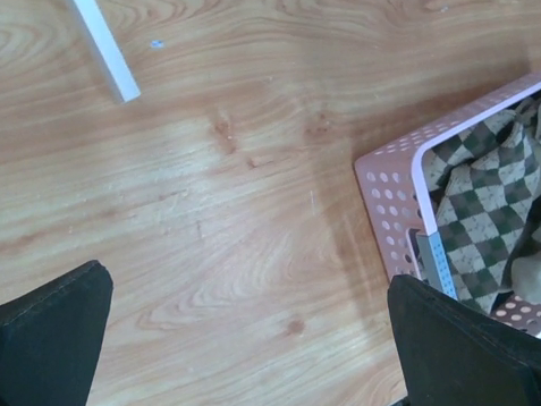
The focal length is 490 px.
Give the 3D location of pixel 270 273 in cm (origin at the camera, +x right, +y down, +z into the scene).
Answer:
(-0.1, 5.7, 39.6)

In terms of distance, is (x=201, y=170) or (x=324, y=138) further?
(x=324, y=138)

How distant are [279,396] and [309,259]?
117 millimetres

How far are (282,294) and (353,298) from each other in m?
0.074

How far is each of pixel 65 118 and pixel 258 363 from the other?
23.6 cm

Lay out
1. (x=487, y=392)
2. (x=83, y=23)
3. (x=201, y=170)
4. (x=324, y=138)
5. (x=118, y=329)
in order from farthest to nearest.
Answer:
(x=324, y=138)
(x=201, y=170)
(x=118, y=329)
(x=83, y=23)
(x=487, y=392)

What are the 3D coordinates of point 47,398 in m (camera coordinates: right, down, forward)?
(-0.048, 0.042, 0.101)

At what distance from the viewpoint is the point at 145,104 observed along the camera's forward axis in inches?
13.43

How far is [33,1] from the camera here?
11.93 inches

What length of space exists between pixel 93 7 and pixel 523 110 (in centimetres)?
38.2

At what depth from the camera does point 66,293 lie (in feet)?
0.376

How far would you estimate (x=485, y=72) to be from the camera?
51.3 centimetres

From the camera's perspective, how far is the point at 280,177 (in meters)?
0.397

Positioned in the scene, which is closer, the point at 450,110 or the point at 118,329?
the point at 118,329

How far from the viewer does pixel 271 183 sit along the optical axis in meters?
0.393

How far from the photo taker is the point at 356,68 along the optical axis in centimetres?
43.1

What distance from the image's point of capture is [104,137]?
328mm

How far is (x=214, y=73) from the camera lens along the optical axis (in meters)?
0.366

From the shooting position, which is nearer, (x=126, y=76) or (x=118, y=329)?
(x=126, y=76)

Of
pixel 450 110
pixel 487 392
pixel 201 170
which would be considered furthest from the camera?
pixel 450 110

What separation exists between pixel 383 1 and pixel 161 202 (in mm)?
269

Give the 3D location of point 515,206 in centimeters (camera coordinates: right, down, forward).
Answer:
(21.7, 0.4, 44.3)

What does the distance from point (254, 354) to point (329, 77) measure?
23.7 centimetres
